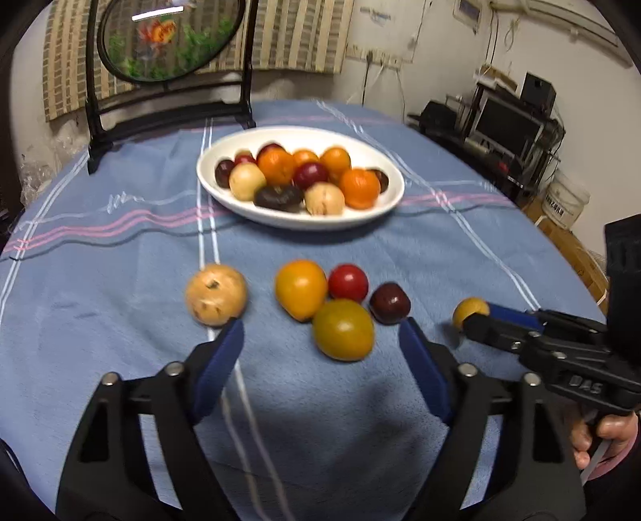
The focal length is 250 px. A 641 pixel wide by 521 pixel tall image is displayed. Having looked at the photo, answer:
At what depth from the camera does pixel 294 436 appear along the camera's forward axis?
0.111 metres

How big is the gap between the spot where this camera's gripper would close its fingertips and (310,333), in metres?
0.042

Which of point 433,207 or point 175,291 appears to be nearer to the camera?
point 175,291

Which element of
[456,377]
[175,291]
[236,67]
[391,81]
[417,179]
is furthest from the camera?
[391,81]

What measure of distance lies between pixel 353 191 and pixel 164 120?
423 millimetres

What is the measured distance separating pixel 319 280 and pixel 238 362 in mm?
77

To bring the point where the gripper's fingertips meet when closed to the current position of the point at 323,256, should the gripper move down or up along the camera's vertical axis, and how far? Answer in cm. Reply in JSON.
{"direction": "up", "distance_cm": 3.3}

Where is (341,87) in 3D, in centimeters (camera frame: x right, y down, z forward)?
(10.8, -83.7, 103.5)

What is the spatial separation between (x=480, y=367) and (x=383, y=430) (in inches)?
3.80

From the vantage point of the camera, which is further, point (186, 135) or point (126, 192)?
point (186, 135)

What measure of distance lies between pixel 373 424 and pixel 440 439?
0.160 ft

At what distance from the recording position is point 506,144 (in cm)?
102.7

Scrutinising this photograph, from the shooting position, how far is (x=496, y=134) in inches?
42.05

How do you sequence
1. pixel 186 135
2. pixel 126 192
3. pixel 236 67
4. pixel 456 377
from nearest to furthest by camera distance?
pixel 456 377 < pixel 126 192 < pixel 186 135 < pixel 236 67

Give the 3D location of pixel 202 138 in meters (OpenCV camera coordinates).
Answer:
(-0.225, -0.222, 0.396)

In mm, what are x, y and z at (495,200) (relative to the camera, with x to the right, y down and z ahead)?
(322, -100, 363)

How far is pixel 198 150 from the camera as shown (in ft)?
1.143

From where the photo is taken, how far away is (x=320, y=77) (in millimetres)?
963

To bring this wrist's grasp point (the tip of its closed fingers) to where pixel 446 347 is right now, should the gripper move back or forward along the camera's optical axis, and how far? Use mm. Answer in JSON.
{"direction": "back", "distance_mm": 50}

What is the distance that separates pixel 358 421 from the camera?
123 mm

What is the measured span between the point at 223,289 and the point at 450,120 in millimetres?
1378

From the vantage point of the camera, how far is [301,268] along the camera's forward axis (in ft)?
0.546

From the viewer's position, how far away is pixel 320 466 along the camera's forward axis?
9.9 cm

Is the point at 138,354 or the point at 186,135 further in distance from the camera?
the point at 186,135

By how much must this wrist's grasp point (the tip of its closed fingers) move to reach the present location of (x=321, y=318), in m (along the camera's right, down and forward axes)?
(0.001, 0.005, 0.017)

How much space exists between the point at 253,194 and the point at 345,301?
0.491 feet

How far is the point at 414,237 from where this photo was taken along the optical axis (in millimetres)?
254
